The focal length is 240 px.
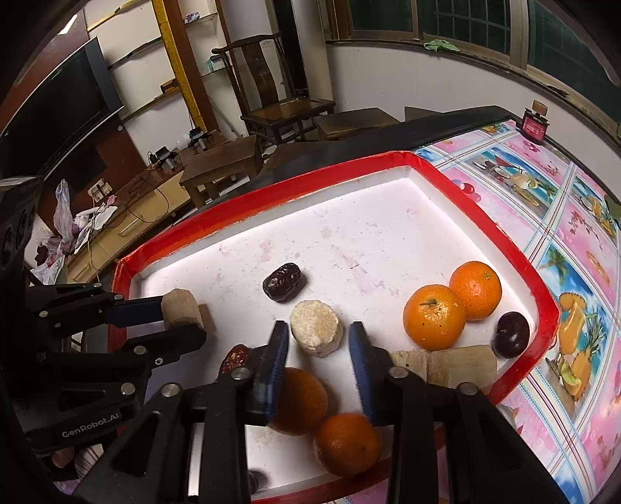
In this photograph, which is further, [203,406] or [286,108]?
[286,108]

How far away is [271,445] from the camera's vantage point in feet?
0.35

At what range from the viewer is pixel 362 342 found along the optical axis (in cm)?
9.7

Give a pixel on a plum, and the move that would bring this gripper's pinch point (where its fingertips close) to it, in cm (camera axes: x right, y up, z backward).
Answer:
[510, 334], offset (11.6, -0.5, 2.5)

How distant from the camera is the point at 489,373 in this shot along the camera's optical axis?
90mm

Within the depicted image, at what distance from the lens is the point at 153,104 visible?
3.652 feet

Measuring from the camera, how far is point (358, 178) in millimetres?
209

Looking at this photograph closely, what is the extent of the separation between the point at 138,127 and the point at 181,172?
2.079 ft

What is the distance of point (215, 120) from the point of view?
1445 millimetres

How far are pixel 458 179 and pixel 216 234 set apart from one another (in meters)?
0.26

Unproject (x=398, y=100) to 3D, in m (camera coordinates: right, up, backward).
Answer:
(0.536, 1.094, -1.227)

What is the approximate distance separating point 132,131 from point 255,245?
6.233ft

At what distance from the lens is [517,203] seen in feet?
0.62

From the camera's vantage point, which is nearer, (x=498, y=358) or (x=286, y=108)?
(x=498, y=358)

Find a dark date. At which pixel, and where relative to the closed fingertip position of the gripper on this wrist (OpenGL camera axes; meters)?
[284, 287], offset (-0.021, 0.024, -0.019)

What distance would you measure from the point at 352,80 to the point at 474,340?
1935 millimetres

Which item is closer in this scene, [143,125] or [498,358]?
[498,358]

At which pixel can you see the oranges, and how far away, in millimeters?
(452, 310), 106 millimeters

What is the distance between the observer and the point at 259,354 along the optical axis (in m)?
0.10

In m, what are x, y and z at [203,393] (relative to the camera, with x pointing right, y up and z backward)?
(-0.040, -0.045, -0.069)
